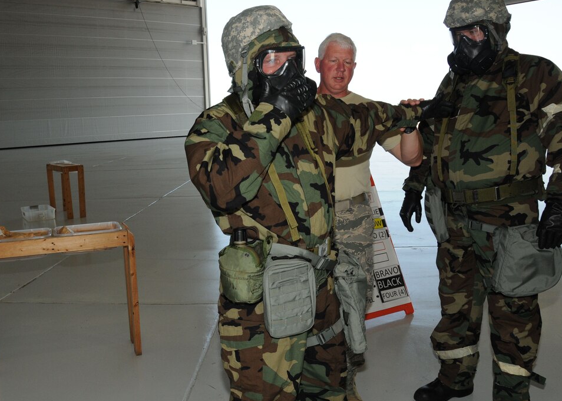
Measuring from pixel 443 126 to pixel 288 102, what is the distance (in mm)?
1278

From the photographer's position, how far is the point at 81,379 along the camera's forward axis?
3299 millimetres

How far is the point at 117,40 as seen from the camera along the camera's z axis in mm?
24121

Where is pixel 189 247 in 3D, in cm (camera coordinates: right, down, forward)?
(-103, 53, 622)

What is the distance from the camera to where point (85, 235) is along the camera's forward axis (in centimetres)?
336

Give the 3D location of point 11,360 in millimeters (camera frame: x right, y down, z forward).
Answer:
(-1752, 1038, 3563)

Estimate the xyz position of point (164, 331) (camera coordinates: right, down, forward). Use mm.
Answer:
(-840, 944, 3980)

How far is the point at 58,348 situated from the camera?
12.2 ft

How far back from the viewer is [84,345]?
3764 mm

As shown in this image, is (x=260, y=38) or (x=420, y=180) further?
(x=420, y=180)

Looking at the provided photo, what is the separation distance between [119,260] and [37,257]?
943 millimetres

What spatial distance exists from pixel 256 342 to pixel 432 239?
15.4 feet

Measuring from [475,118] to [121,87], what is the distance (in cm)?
2348

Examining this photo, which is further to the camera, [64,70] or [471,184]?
[64,70]

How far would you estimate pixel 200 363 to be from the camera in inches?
137

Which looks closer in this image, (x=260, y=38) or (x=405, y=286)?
(x=260, y=38)

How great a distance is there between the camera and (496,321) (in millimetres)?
2761

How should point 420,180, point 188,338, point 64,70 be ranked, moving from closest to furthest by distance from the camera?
point 420,180 < point 188,338 < point 64,70

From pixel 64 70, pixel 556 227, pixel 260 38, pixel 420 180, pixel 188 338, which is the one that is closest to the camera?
pixel 260 38

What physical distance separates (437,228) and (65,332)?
273 centimetres

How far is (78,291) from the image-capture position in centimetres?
481

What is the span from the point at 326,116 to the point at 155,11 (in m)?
25.0

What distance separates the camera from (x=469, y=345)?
9.80 feet
